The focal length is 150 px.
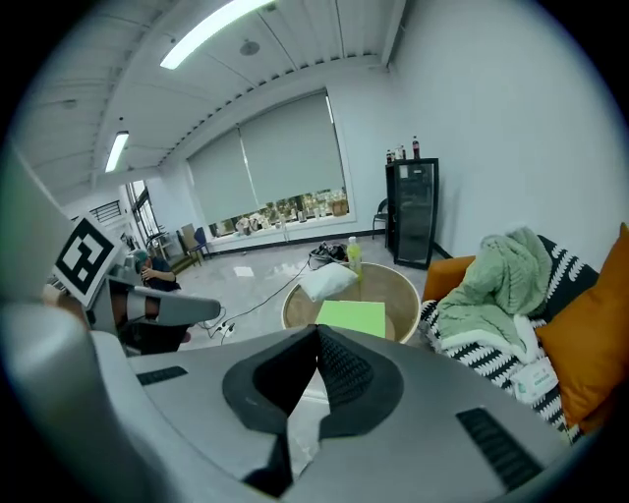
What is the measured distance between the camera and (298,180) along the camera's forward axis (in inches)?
96.93

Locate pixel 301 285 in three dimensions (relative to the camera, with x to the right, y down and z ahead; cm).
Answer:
(-8.2, 16.2, 74.1)

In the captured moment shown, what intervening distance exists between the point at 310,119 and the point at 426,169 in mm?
2091

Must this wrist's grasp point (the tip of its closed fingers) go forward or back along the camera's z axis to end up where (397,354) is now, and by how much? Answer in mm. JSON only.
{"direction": "back", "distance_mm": 47}

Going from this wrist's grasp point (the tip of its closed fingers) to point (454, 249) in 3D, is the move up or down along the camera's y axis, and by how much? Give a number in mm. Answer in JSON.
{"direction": "up", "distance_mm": 101}

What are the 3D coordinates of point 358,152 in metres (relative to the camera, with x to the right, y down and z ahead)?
(0.623, -1.545, 1.968)

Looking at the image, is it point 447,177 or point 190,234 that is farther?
point 190,234

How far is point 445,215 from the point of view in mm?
1294

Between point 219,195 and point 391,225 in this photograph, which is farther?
point 219,195

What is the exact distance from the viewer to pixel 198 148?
8.049 feet

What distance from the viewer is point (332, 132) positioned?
2007 mm

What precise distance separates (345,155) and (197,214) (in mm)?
3656

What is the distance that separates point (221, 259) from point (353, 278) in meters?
3.283

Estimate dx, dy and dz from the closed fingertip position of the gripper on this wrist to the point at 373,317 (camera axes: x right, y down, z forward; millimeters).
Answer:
(202, 169, 364)

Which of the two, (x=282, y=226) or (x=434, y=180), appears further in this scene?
(x=282, y=226)

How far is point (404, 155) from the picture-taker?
45.62 inches

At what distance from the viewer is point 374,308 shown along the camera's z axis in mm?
504

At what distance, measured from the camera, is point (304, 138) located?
2.125m

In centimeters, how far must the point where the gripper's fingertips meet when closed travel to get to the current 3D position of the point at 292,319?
54.3

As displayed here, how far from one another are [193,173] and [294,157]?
2.708 meters

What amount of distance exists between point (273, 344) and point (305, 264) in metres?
1.945

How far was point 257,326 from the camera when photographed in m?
1.137

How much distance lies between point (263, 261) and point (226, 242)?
1.476 metres

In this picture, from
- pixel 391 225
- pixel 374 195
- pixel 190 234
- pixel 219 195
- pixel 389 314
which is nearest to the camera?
pixel 389 314

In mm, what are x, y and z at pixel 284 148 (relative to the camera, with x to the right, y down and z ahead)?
(-578, -1847, 2258)

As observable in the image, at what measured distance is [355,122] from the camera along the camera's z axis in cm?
178.2

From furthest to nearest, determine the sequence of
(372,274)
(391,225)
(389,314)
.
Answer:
(391,225), (372,274), (389,314)
